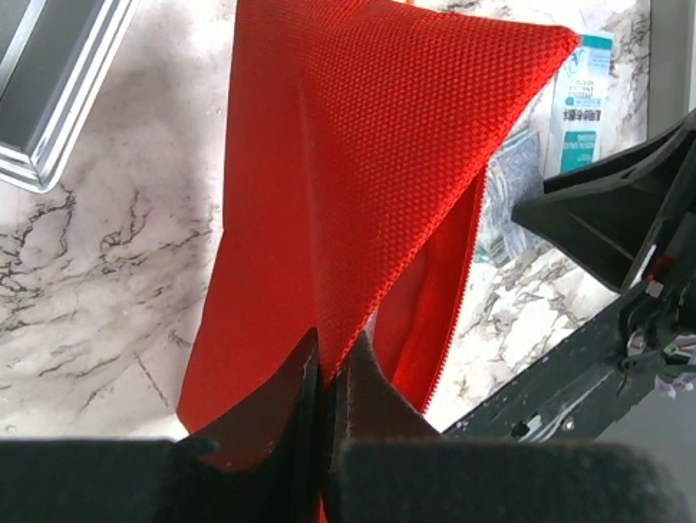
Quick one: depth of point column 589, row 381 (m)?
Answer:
0.466 m.
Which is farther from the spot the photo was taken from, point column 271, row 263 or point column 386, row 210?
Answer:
Point column 271, row 263.
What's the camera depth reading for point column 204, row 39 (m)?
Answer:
0.225 m.
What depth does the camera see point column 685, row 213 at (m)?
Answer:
0.262 m.
